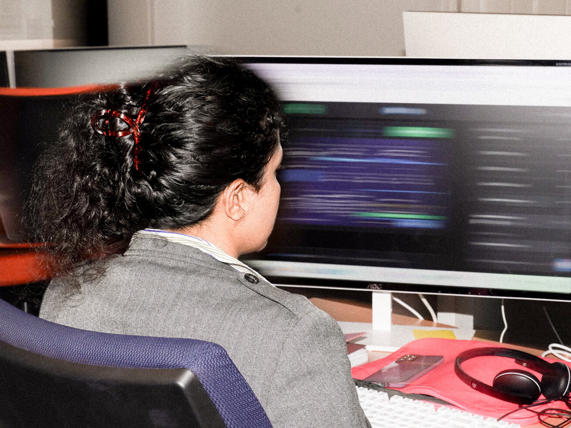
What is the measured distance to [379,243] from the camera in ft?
4.18

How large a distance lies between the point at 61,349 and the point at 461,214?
0.83m

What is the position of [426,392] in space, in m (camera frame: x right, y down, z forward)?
(0.20, 0.26, 1.14)

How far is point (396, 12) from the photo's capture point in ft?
9.09

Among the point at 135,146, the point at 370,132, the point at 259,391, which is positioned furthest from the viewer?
the point at 370,132

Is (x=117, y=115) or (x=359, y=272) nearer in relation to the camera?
(x=117, y=115)

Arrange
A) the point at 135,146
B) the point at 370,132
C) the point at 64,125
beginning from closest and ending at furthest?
the point at 135,146, the point at 64,125, the point at 370,132

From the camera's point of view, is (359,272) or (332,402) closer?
(332,402)

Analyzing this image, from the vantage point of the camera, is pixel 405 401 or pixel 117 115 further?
pixel 405 401

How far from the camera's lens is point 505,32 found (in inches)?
53.1

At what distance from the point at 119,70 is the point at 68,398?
242 centimetres

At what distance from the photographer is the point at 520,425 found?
3.41 ft

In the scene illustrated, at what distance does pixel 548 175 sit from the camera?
1.18 meters

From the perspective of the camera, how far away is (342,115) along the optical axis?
1.25 m

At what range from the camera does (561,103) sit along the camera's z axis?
1.16m

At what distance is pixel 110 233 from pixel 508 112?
0.63 m

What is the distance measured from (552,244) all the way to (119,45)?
3152mm

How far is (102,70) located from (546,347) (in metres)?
2.01

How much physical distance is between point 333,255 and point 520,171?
0.33 meters

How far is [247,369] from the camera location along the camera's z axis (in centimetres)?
63

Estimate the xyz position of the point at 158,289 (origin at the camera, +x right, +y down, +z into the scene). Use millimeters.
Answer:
(-110, 66, 696)

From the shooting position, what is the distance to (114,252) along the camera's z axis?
0.84m

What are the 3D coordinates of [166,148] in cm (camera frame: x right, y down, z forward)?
(-12, -7, 80)
